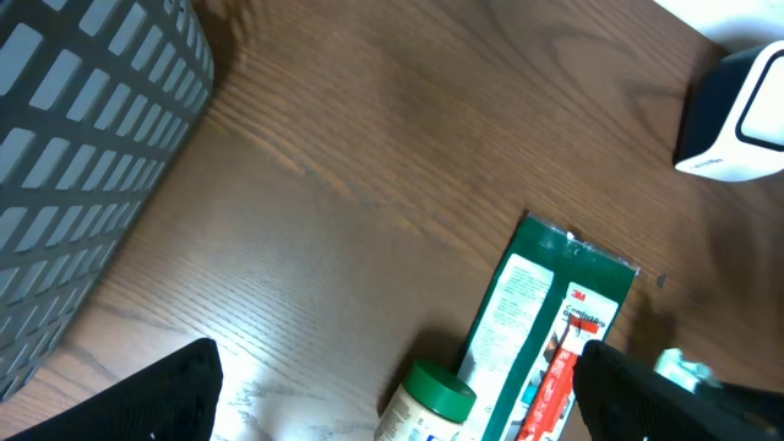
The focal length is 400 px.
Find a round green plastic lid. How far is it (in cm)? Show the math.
Position in the image: (434, 386)
Edges: (409, 372), (471, 410)
Size in the image = sqrt((471 - 409)^2 + (410 - 372)^2) = 73 px
Physical size: about 6.2 cm
Depth = focal length * physical size / size in the image = 400 * 6.2 / 73 = 34.0 cm
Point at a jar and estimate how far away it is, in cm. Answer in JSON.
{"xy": [429, 409], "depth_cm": 33.9}
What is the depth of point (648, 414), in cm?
6.8
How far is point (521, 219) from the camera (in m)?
0.417
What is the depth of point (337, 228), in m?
0.389
